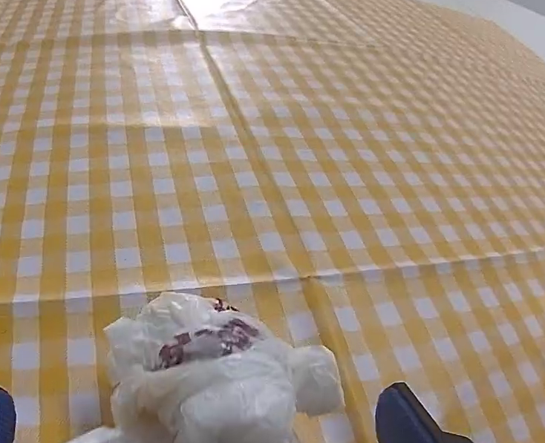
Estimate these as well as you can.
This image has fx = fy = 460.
Where in the image do you see a crumpled white plastic bag, and how far from the camera (in centimeters)? Return JSON. -> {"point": [211, 414], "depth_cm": 9.8}
